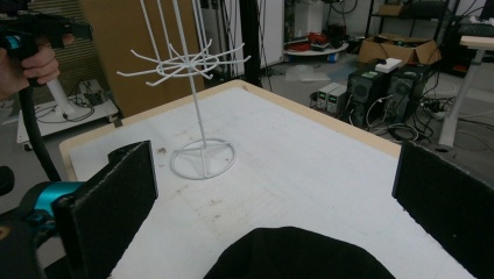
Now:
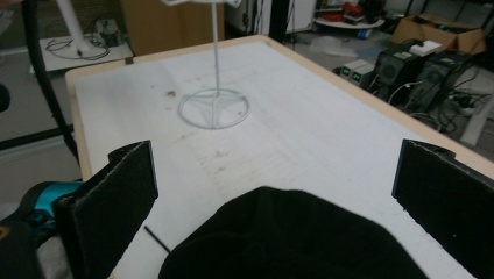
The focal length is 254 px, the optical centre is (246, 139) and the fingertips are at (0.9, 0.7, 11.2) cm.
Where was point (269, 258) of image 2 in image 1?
out of view
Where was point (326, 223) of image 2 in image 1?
[315, 254]
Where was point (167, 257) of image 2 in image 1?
out of view
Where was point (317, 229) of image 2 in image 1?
[307, 260]
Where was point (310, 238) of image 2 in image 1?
[302, 270]
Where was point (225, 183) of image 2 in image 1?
[222, 229]
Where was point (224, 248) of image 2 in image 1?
out of view
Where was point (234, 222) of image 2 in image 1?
[235, 267]
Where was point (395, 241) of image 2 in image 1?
[375, 260]
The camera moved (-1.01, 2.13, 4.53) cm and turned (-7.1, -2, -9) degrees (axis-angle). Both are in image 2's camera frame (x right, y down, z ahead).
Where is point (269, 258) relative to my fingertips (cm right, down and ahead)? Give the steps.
Same point in image 1: out of view, so can't triangulate
Depth: about 18.0 cm
Right of the camera = (x - centre x) * depth / focal length = (269 - 246) * 18.0 / 254 = 1.6 cm
Down from the camera = (y - centre y) * depth / focal length = (258 - 139) * 18.0 / 254 = 8.4 cm
From the fingertips = (right, down, depth) - fingertips = (1.6, 8.4, 18.0) - (0.9, 0.7, 11.2) = (0.7, 7.7, 6.8) cm
Between the fingers? no
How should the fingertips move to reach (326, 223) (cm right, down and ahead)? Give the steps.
Same point in image 1: (315, 254)
Lens distortion: small
Without the rotation = (315, 254) rotated by (7.1, 2, 9) degrees = (305, 228)
Disparity in x = 305 - 326 = -21 px
Pixels from centre = 305 - 246 = 59 px
Depth = (focal length * move right - pixels from centre * move ahead) / disparity = (254 * (-1.01) - 59 * 4.53) / (-21) = (-256.54 - 267.27) / (-21) = -523.81 / (-21) = 24.9 cm
Right of the camera = (x - centre x) * depth / focal length = (326 - 246) * 24.9 / 254 = 7.8 cm
Down from the camera = (y - centre y) * depth / focal length = (223 - 139) * 24.9 / 254 = 8.2 cm
From the fingertips = (right, down, depth) - fingertips = (7.8, 8.2, 24.9) - (0.9, 0.7, 11.2) = (6.9, 7.5, 13.7) cm
Between the fingers? no
